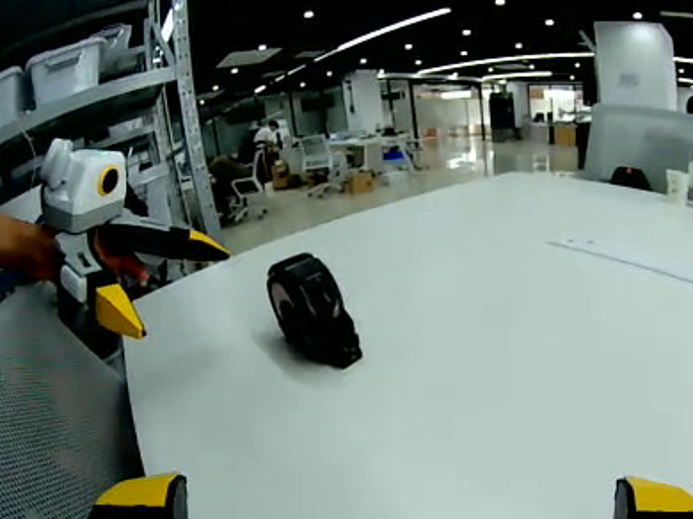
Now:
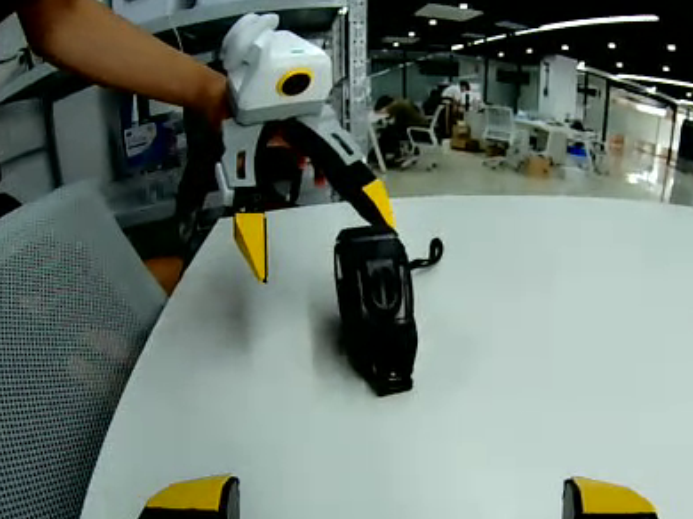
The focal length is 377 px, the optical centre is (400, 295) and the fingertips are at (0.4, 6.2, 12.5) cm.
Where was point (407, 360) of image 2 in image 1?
[353, 337]
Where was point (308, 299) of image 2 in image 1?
[249, 333]
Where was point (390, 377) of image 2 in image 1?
[346, 352]
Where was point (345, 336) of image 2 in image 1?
[300, 339]
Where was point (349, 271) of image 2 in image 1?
[292, 289]
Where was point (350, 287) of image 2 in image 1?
[297, 299]
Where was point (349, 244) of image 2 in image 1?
[283, 273]
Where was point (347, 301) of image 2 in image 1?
[291, 315]
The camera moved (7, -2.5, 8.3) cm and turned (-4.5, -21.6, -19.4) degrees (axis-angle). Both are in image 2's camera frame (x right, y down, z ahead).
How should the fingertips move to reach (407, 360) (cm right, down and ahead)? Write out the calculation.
Same point in image 1: (353, 337)
Lens distortion: small
Without the rotation = (353, 337) rotated by (4.5, 21.6, 19.4) degrees = (488, 314)
Shift in x = 488 − 407 = 81 px
Pixels from centre = 488 − 400 = 88 px
Depth = (focal length × move right − pixels from centre × move ahead) / shift = (377 × 7 − 88 × 8.3) / 81 = (2639 − 730.4) / 81 = 1908.6 / 81 = 23.6 cm
Right of the camera = (x − centre x) × depth / focal length = (407 − 400) × 23.6 / 377 = 0.4 cm
Down from the camera = (y − centre y) × depth / focal length = (360 − 295) × 23.6 / 377 = 4.1 cm
Offset = (right, down, depth) − fingertips = (0.4, 4.1, 23.6) − (0.4, 6.2, 12.5) = (0.0, -2.1, 11.1) cm
Would closing now pinch that exact spot? no
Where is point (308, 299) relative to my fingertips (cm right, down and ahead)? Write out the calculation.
Same point in image 1: (249, 333)
Lens distortion: too large to triangulate
Depth by eye ≈ 33.0 cm
Right of the camera ≈ -8.3 cm
Down from the camera ≈ 0.4 cm
Offset = (right, down, depth) − fingertips = (-8.3, 0.4, 33.0) − (0.4, 6.2, 12.5) = (-8.7, -5.8, 20.5) cm
Would closing now pinch that exact spot? no
